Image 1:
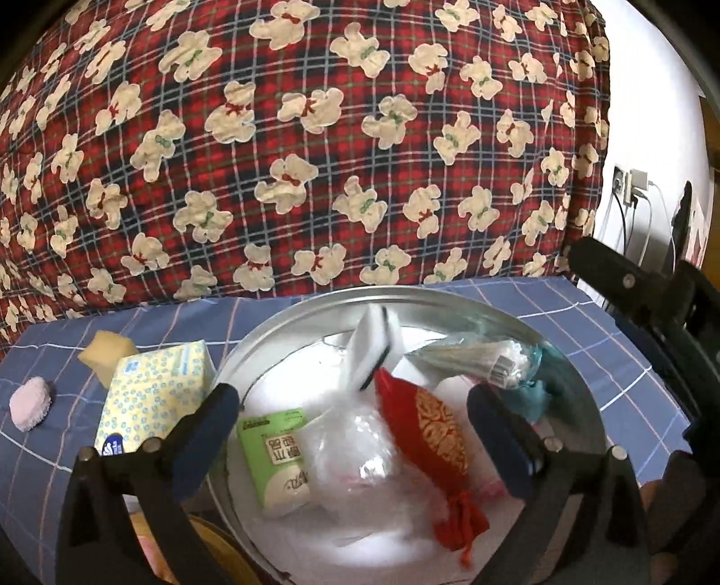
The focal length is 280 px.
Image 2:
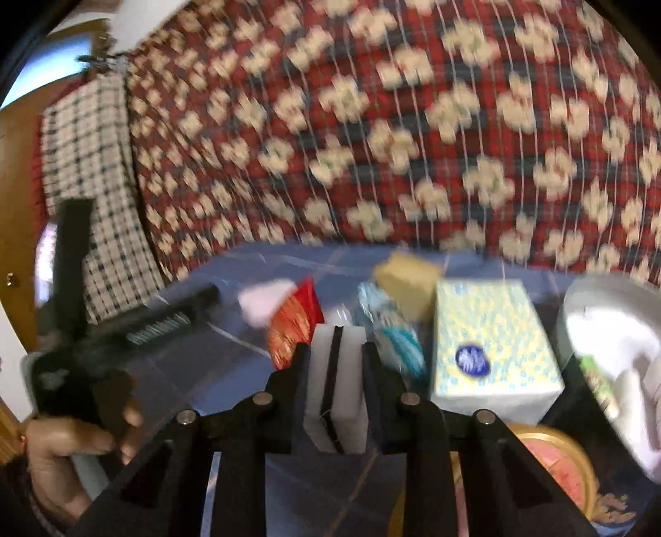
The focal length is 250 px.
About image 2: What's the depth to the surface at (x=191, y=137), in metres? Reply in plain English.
That's 0.461 m.

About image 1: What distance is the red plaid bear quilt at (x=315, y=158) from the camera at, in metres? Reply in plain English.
0.288 m.

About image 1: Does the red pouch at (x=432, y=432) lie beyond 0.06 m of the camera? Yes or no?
Yes

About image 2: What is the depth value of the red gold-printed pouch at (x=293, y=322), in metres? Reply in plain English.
About 0.216 m from the camera.

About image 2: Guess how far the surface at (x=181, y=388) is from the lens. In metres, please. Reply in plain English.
I'd estimate 0.220 m.

